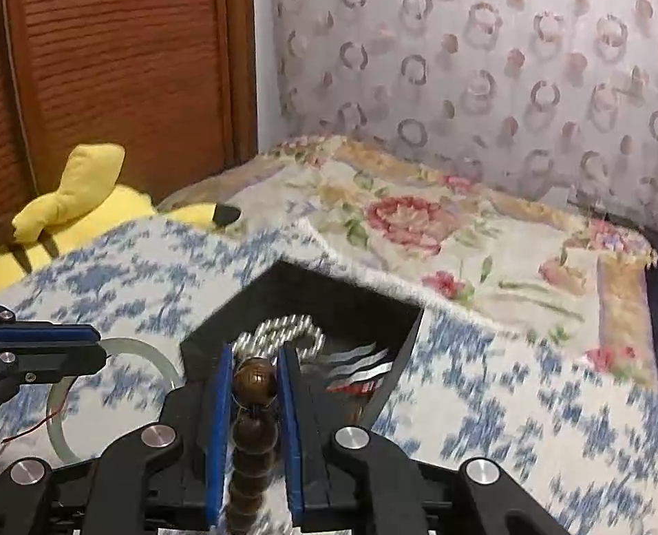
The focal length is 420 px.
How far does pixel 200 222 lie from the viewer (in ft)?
2.528

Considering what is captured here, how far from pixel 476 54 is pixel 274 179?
1.238 meters

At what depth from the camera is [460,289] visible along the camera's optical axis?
2.969ft

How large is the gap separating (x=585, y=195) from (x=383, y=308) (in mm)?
1954

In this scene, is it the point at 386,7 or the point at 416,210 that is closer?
the point at 416,210

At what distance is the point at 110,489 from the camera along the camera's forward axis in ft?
0.193

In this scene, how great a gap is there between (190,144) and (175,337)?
1.018 m

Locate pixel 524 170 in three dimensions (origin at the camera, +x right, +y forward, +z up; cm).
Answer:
(98.1, 189.7, 45.7)

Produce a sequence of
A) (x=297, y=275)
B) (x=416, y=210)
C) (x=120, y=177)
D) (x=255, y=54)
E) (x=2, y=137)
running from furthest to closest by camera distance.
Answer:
(x=255, y=54) > (x=416, y=210) > (x=120, y=177) > (x=2, y=137) > (x=297, y=275)

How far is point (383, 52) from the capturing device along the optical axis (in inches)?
75.03

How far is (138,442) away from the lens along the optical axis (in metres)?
0.072

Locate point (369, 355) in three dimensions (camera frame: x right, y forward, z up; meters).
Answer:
(0.034, 0.339, -0.071)

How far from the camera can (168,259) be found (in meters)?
0.445

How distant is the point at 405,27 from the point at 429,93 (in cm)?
34.1

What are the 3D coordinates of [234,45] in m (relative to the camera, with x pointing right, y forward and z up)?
(-0.289, 1.236, 0.732)

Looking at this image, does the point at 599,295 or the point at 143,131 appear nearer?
the point at 599,295

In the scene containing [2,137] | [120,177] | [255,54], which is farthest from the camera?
[255,54]

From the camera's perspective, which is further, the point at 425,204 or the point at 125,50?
the point at 425,204

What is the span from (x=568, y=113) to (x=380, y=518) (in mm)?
2093

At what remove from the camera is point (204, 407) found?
0.296 ft

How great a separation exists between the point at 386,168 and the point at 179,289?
111.5 cm

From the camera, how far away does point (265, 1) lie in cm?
196.2

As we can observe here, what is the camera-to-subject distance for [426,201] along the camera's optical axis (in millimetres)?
1258
